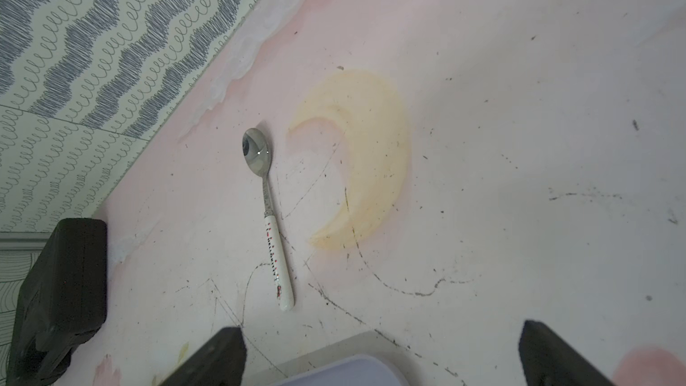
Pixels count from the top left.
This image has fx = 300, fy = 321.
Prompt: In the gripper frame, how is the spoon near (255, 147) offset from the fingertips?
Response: It's 0.131 metres to the left, 0.034 metres down and 0.228 metres forward.

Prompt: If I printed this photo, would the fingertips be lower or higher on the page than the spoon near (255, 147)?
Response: In the photo, the fingertips appear lower than the spoon near (255, 147).

